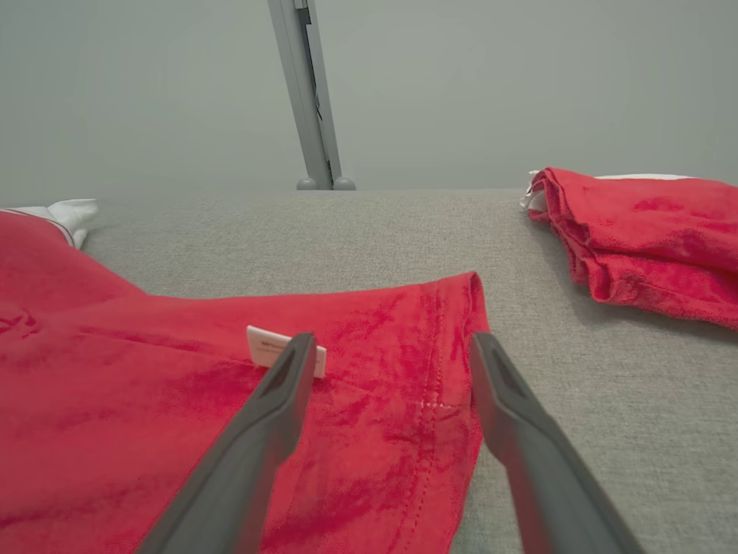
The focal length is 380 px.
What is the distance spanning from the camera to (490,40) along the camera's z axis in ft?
1.81

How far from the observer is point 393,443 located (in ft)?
0.42

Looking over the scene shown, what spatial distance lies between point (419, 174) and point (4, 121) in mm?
818

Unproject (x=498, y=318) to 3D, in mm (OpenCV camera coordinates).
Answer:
(68, 22, 198)

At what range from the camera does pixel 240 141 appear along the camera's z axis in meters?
0.72

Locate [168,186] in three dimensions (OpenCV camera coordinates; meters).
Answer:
(-0.401, -0.180, 0.801)

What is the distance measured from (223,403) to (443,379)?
0.269 feet

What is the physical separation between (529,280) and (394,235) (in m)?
0.10

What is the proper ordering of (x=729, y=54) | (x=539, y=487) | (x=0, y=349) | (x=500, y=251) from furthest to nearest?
(x=729, y=54) > (x=500, y=251) > (x=0, y=349) > (x=539, y=487)

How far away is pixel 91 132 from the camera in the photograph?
75.9cm

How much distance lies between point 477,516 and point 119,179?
3.018 ft

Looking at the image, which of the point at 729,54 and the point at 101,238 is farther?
the point at 729,54

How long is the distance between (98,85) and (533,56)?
718mm

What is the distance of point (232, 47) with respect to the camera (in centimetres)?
62.5

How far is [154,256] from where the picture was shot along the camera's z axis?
0.29 metres

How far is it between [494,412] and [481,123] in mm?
622

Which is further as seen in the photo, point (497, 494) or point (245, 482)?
point (497, 494)

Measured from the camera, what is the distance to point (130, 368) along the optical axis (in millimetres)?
151

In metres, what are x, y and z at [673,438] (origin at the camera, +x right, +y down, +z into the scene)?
(0.120, 0.063, 0.139)

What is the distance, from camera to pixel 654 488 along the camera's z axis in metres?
0.12

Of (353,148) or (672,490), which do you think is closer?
(672,490)

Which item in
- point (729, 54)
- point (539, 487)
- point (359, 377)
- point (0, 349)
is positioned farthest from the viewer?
point (729, 54)

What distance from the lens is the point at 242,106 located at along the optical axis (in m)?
0.68
